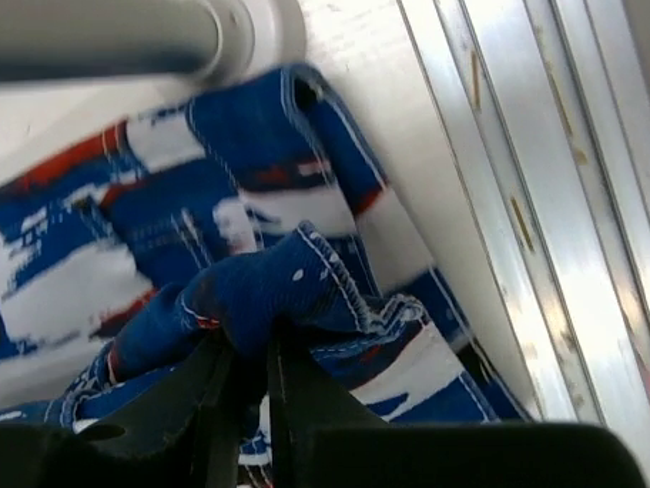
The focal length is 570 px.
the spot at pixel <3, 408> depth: 11 in.
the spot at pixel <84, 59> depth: 5 in.
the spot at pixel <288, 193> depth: 9 in.
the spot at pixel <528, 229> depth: 9 in.
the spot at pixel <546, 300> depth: 10 in.
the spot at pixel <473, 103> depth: 9 in.
